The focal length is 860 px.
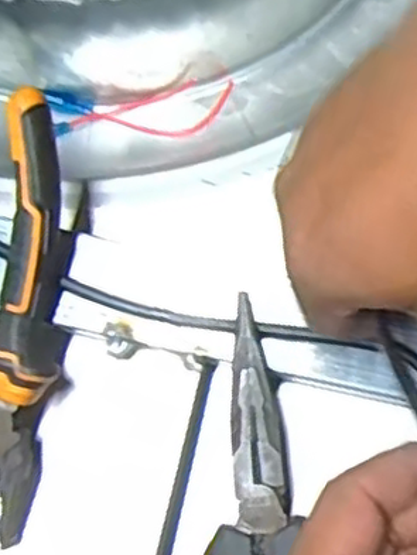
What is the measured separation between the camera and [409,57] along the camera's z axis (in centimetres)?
21.5

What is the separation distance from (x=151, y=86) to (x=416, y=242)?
24.7cm

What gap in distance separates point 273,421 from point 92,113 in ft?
0.676

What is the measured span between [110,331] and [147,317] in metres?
0.016

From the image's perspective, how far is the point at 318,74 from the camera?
1.456ft

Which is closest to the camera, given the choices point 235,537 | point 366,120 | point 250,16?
point 366,120

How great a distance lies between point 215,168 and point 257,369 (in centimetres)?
10.1

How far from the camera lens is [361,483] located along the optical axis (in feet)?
0.816

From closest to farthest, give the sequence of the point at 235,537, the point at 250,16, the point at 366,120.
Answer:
1. the point at 366,120
2. the point at 235,537
3. the point at 250,16

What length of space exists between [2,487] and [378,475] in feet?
0.522

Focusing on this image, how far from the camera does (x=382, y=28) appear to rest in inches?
17.78

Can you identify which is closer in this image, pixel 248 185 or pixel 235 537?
pixel 235 537

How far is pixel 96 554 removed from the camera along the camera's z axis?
0.404 meters

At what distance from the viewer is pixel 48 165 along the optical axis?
0.336 meters

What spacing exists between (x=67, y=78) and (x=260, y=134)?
10.2 cm

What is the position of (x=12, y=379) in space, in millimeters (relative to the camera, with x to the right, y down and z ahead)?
(-74, 39, 334)

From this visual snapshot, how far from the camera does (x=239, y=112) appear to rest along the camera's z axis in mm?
441

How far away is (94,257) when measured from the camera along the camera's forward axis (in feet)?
1.179

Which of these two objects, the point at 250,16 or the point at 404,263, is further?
the point at 250,16

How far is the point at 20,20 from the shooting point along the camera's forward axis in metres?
0.396

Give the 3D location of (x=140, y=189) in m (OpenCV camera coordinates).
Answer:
(-0.029, -0.038, 0.381)

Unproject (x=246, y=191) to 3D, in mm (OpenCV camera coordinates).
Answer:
(17, -38, 377)
